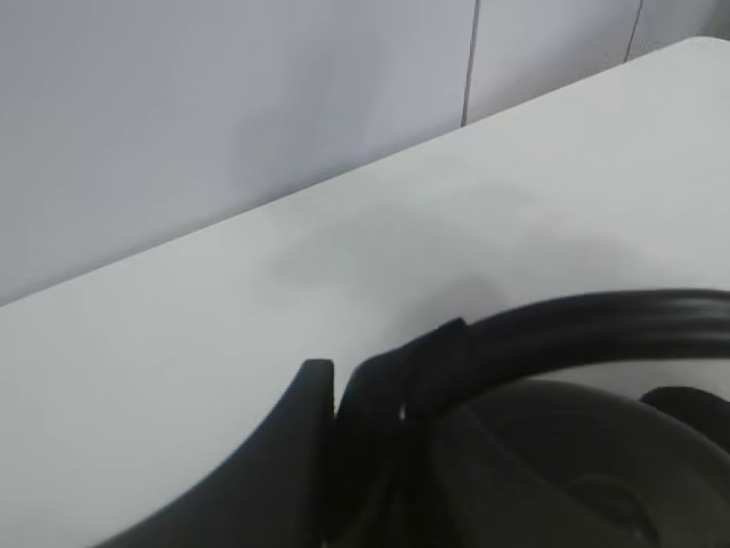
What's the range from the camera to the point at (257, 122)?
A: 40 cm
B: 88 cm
A

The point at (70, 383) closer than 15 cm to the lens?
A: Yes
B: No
B

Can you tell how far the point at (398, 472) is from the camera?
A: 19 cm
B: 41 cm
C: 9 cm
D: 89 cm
C

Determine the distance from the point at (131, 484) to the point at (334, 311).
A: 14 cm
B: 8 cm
A

